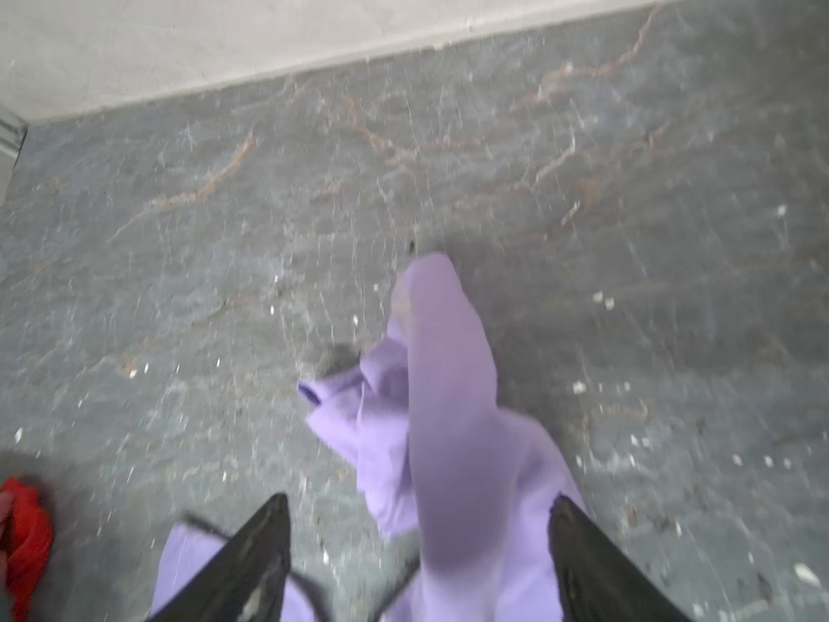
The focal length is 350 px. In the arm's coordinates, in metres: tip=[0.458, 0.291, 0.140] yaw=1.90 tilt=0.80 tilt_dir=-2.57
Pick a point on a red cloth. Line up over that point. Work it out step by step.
Red cloth: pixel (29, 540)
Going straight down, the gripper lands at: (469, 465)
Error right in the picture: about -0.332 m
Error up in the picture: about -0.053 m
Picture right, in the arm's axes = (cos(yaw), sin(yaw)) = (cos(1.90), sin(1.90)) = (-0.323, 0.946)
Picture up, in the arm's axes = (-sin(yaw), cos(yaw)) = (-0.946, -0.323)
Move = error right * picture right + error up * picture up = -0.332 * (-0.323, 0.946) + (-0.053) * (-0.946, -0.323) = (0.157, -0.297) m
Target = tip + move = (0.458, 0.291) + (0.157, -0.297) = (0.615, -0.006) m
Length of the move = sqrt(0.157^2 + (-0.297)^2) = 0.336 m
Lined up already (within 0.02 m)? 0.336 >= 0.02, so no
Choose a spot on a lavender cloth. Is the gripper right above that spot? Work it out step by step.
Lavender cloth: pixel (191, 547)
Going straight down, the gripper lands at: (469, 465)
Error right in the picture: about -0.191 m
Error up in the picture: about -0.051 m
Picture right, in the arm's axes = (cos(yaw), sin(yaw)) = (cos(1.90), sin(1.90)) = (-0.323, 0.946)
Picture up, in the arm's axes = (-sin(yaw), cos(yaw)) = (-0.946, -0.323)
Move = error right * picture right + error up * picture up = -0.191 * (-0.323, 0.946) + (-0.051) * (-0.946, -0.323) = (0.110, -0.164) m
Target = tip + move = (0.458, 0.291) + (0.110, -0.164) = (0.568, 0.127) m
Length of the move = sqrt(0.110^2 + (-0.164)^2) = 0.197 m
Lined up (within 0.02 m)? 0.197 >= 0.02, so no
